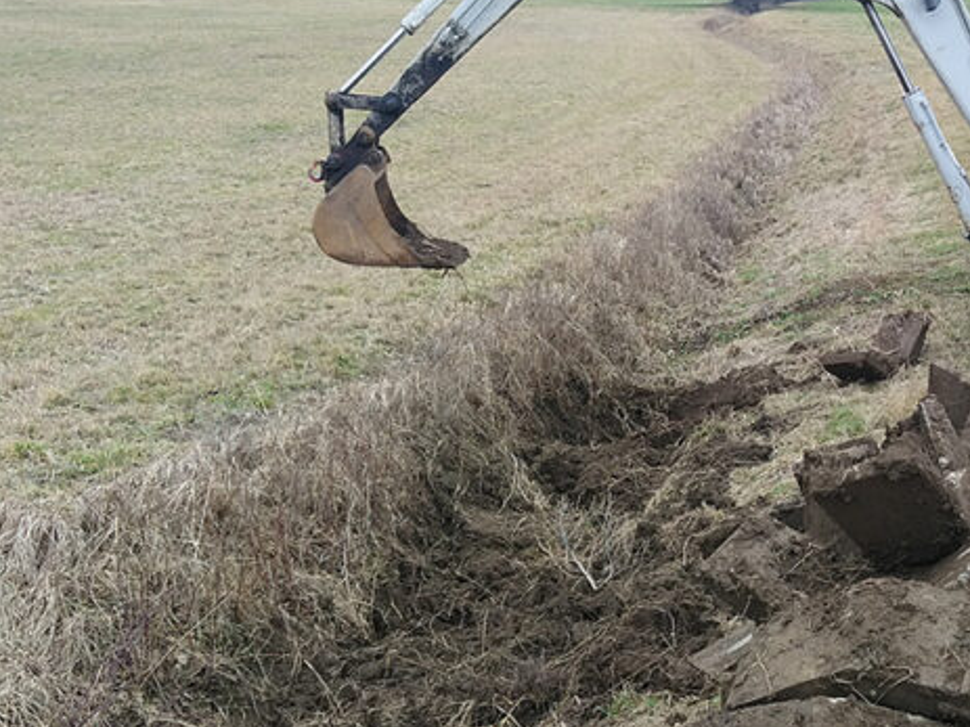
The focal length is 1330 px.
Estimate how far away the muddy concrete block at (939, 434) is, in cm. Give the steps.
Edge pixels: (920, 400), (959, 470)
Actual size ≈ 37.8 cm
Size in the image = sqrt((959 - 920)^2 + (470 - 400)^2) = 80 px
Distance = focal length * actual size / size in the image = 1330 * 37.8 / 80 = 628.4 cm
